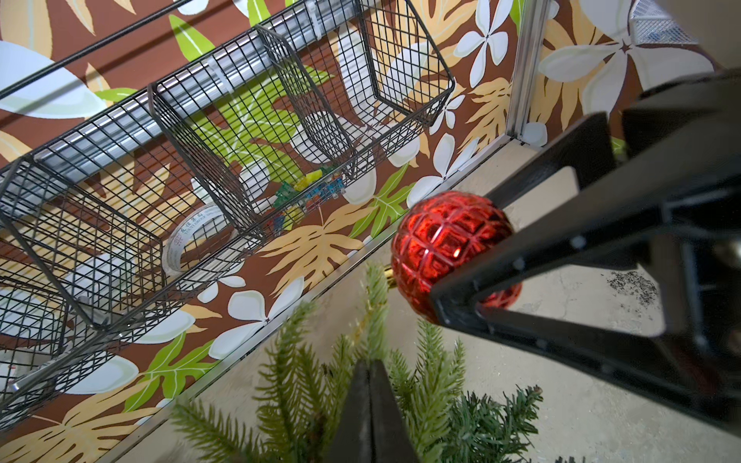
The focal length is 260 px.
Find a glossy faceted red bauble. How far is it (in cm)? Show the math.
Pixel: (454, 224)
Opposite edges: (401, 292), (481, 197)
Size in pixels = √((481 - 401)² + (292 - 197)²) = 124 px
Physical size ≈ 4.8 cm
Depth = focal length · physical size / size in pixels = 260 · 4.8 / 124 = 10.1 cm
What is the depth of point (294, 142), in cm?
37.2
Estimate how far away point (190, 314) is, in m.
0.43
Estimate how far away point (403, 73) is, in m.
0.40
